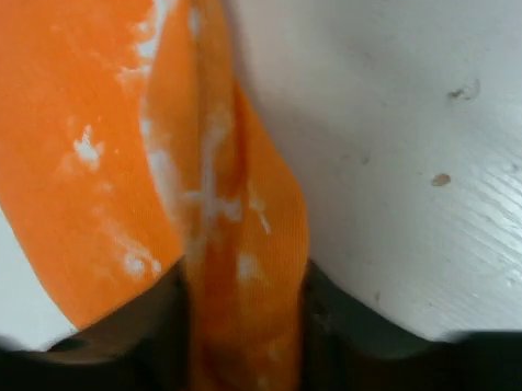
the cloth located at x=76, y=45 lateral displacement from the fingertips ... 63 millimeters left
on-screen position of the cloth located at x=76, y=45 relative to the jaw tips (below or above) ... above
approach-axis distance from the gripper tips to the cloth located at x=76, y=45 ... 76 millimeters
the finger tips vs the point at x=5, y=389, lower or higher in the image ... higher
